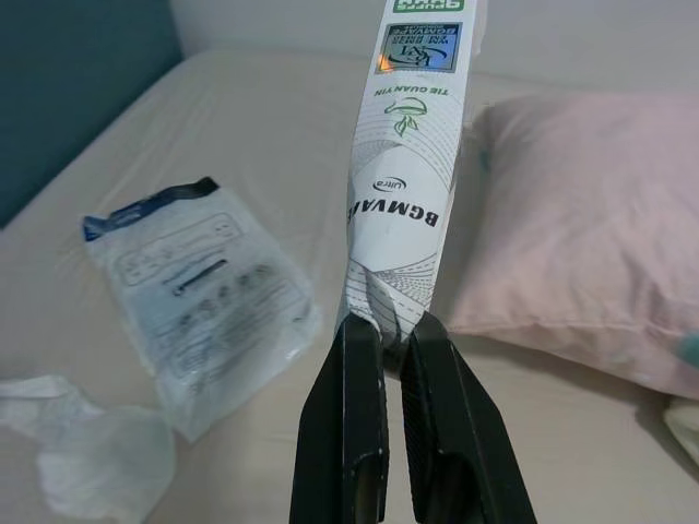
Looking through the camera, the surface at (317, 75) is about 82.6 cm away.
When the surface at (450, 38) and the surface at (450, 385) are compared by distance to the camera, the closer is the surface at (450, 385).
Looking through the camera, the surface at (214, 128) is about 72.9 cm away.
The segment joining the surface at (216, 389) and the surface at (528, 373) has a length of 28.4 cm.
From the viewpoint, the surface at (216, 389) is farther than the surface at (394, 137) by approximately 29.1 cm.
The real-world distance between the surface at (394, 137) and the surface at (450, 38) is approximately 4.3 cm.
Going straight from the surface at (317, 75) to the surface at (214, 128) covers 22.4 cm.
